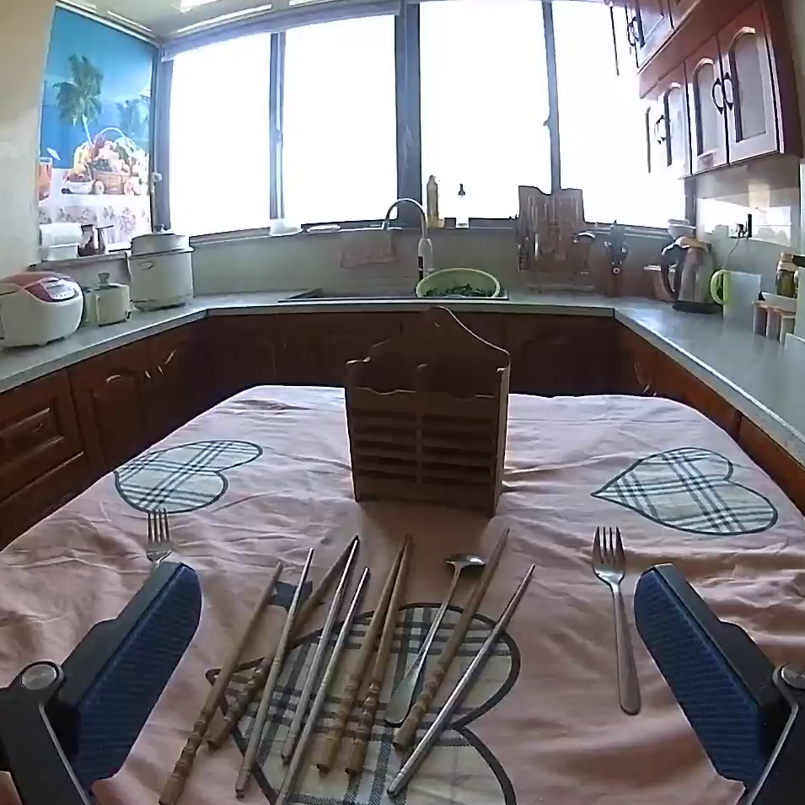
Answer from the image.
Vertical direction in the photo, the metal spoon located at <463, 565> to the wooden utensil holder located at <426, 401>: up.
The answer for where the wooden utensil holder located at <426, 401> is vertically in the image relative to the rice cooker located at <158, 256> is down.
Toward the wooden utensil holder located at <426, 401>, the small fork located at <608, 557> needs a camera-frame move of 14.3 centimetres to the left, 12.4 centimetres up and 6.4 centimetres forward.
